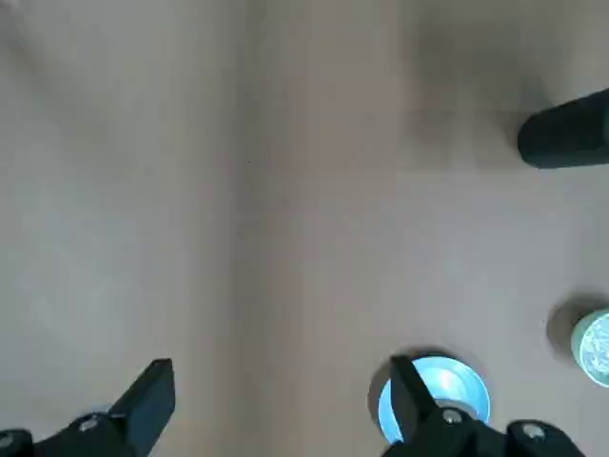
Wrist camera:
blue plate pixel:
(x=446, y=387)
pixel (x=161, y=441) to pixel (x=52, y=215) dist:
45.9 cm
